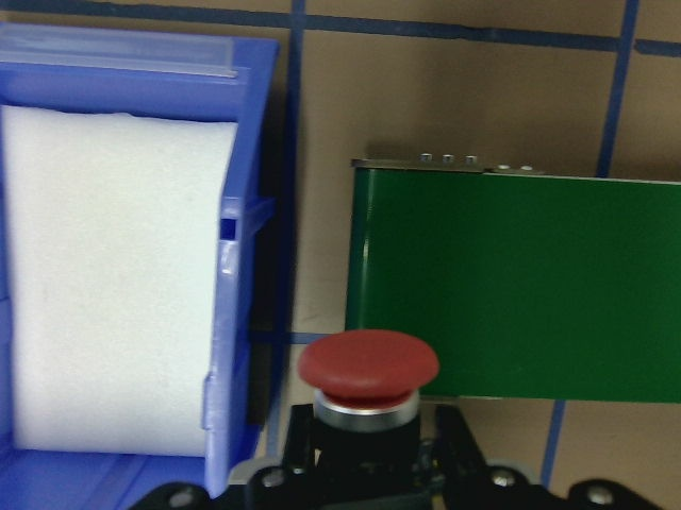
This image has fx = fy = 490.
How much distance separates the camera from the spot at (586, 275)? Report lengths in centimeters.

Roughly 32.5 centimeters.

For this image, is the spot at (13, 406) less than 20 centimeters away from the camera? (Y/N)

N

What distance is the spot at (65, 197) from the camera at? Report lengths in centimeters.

The camera is 34.4 centimeters from the spot at (65, 197).

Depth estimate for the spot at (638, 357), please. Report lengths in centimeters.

Its depth is about 33.5 centimeters.

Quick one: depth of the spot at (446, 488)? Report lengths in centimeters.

Somewhere near 13.5 centimeters.

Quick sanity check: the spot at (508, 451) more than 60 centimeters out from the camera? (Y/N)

N

